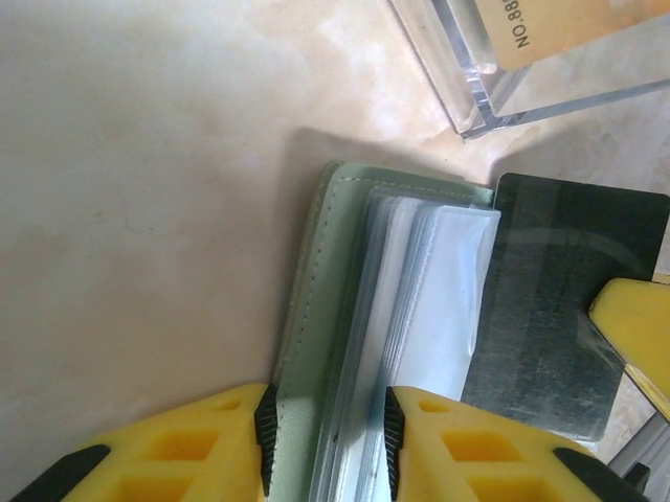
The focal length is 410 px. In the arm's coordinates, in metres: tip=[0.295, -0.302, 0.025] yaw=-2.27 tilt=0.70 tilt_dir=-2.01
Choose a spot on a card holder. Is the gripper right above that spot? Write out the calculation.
Card holder: at (310, 314)
Where the gripper would land: (327, 401)
Offset right in the image: about -0.002 m
Offset up in the image: about 0.021 m
Image right, in the arm's axes = (cos(yaw), sin(yaw)) = (cos(-2.27), sin(-2.27)) = (-0.644, -0.765)
Image up, in the arm's axes = (-sin(yaw), cos(yaw)) = (0.765, -0.644)
Move = offset right * image right + offset up * image up = -0.002 * (-0.644, -0.765) + 0.021 * (0.765, -0.644) = (0.017, -0.012) m
Goal = tip + move = (0.295, -0.302) + (0.017, -0.012) = (0.312, -0.314) m
Length of the move = sqrt(0.017^2 + (-0.012)^2) = 0.021 m
Lined up (within 0.02 m)? 0.021 >= 0.02, so no
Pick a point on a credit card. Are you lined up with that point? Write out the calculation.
Credit card: at (564, 314)
Where the gripper would land: (327, 401)
Offset right in the image: about 0.083 m
Offset up in the image: about 0.005 m
Image right, in the arm's axes = (cos(yaw), sin(yaw)) = (cos(-2.27), sin(-2.27)) = (-0.644, -0.765)
Image up, in the arm's axes = (-sin(yaw), cos(yaw)) = (0.765, -0.644)
Move = offset right * image right + offset up * image up = 0.083 * (-0.644, -0.765) + 0.005 * (0.765, -0.644) = (-0.050, -0.067) m
Goal = tip + move = (0.295, -0.302) + (-0.050, -0.067) = (0.245, -0.369) m
Length of the move = sqrt((-0.050)^2 + (-0.067)^2) = 0.084 m
Lined up (within 0.02 m)? 0.084 >= 0.02, so no
